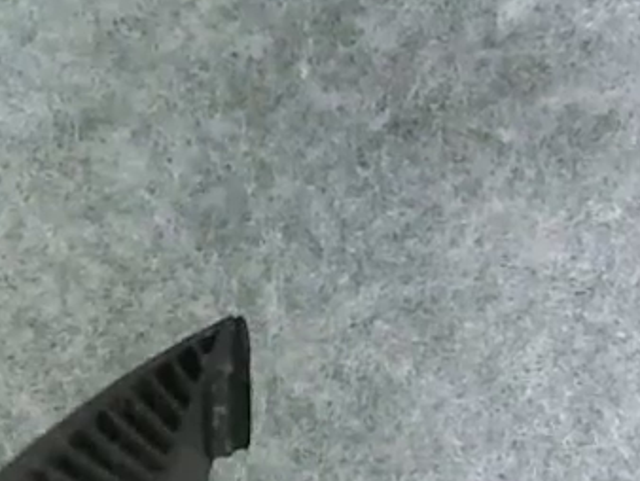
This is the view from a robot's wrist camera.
Pixel <315, 411> is at a depth of seventeen centimetres.
Straight-line distance, pixel <29, 370> to pixel <277, 305>: five centimetres.
Measured in 3D, the distance from pixel <540, 347> to pixel <129, 309> is eight centimetres.
